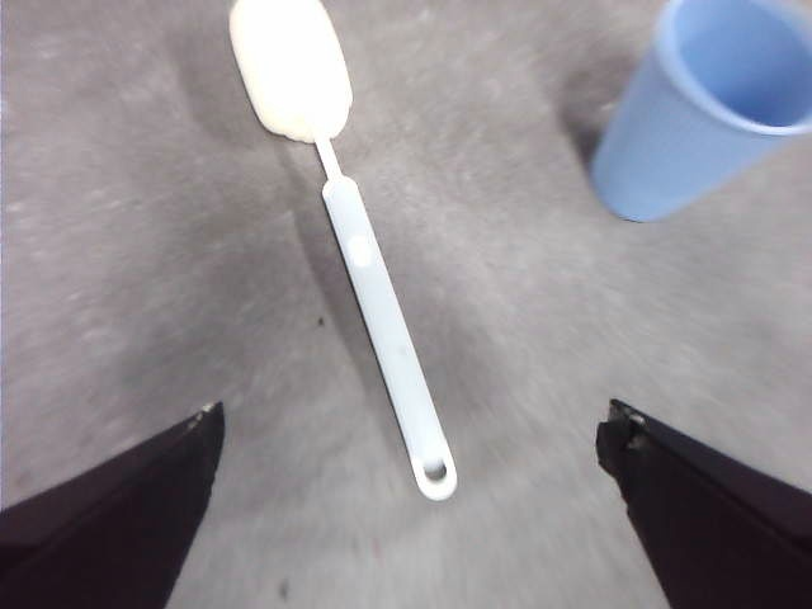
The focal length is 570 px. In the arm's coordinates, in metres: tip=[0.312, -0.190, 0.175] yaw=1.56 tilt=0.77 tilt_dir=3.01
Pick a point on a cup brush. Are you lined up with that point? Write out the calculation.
Cup brush: pixel (382, 306)
Spot straight below the gripper: (378, 502)
Gap right in the image ≈ 0.000 m
Gap up in the image ≈ 0.096 m
Image right, in the arm's axes = (cos(yaw), sin(yaw)) = (cos(1.56), sin(1.56)) = (0.011, 1.000)
Image up, in the arm's axes = (-sin(yaw), cos(yaw)) = (-1.000, 0.011)
Move = gap right * image right + gap up * image up = 0.000 * (0.011, 1.000) + 0.096 * (-1.000, 0.011) = (-0.096, 0.001) m
Goal = tip + move = (0.312, -0.190) + (-0.096, 0.001) = (0.216, -0.189) m
Distance to move = sqrt((-0.096)^2 + 0.001^2) = 0.096 m
Lined up (within 0.02 m)? 0.096 >= 0.02, so no
